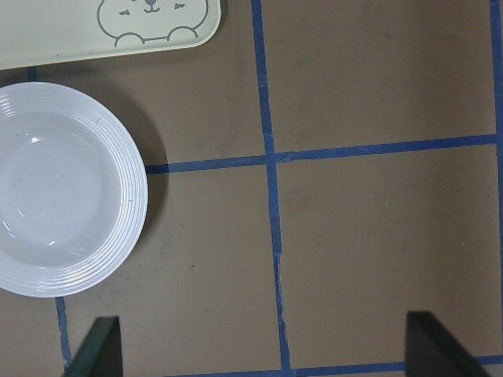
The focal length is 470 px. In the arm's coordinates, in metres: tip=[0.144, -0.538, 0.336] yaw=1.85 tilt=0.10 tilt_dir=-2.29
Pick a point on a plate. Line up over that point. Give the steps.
Plate: at (40, 183)
Spot straight below the gripper: (254, 200)
Error right in the image ≈ -0.230 m
Error up in the image ≈ 0.022 m
Image right, in the arm's axes = (cos(yaw), sin(yaw)) = (cos(1.85), sin(1.85)) = (-0.276, 0.961)
Image up, in the arm's axes = (-sin(yaw), cos(yaw)) = (-0.961, -0.276)
Move = error right × image right + error up × image up = -0.230 × (-0.276, 0.961) + 0.022 × (-0.961, -0.276) = (0.042, -0.227) m
New position = tip + move = (0.144, -0.538) + (0.042, -0.227) = (0.186, -0.765) m
Length of the move = √(0.042² + (-0.227)²) = 0.231 m
Lined up before moving (within 0.02 m)? 0.231 ≥ 0.02, so no
